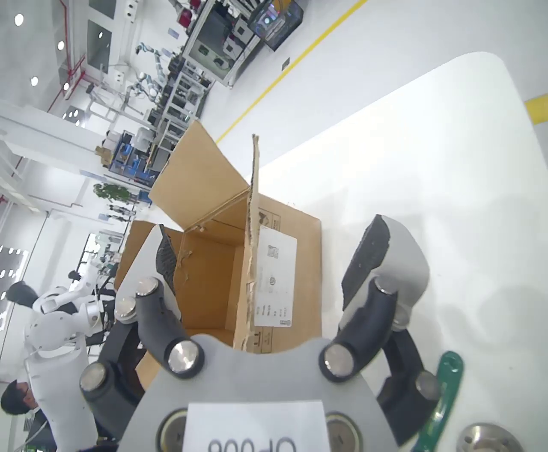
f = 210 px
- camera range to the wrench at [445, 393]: 7.2 in.
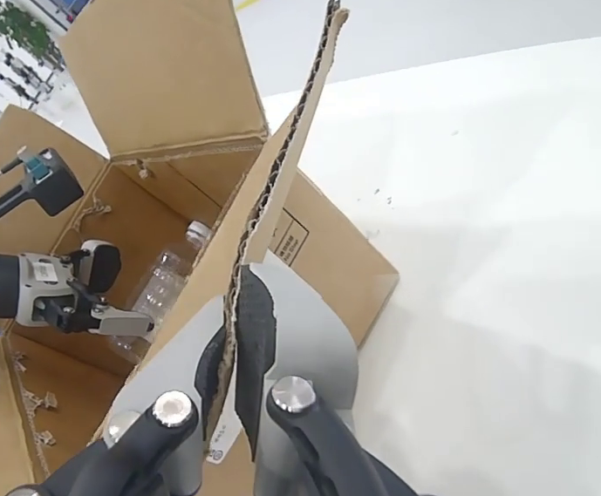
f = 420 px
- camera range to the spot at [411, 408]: 10.8 in.
